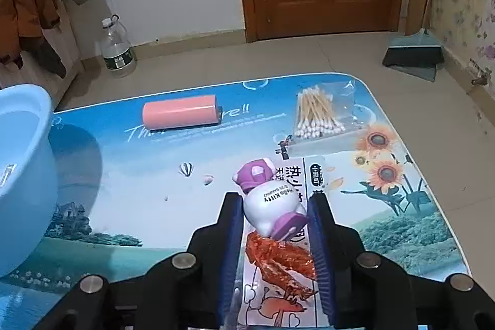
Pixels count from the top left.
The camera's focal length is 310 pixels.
Against the snack packet, in depth from the camera, the pink roll is farther.
The dustpan is placed, relative to the snack packet, to the right in this shot.
If the snack packet were picked up and set down at the pink roll, it would have traveled across the image to the left.
the dustpan is the destination; in depth from the camera, the snack packet goes farther
the on-screen vertical direction for getting the dustpan to the pink roll is down
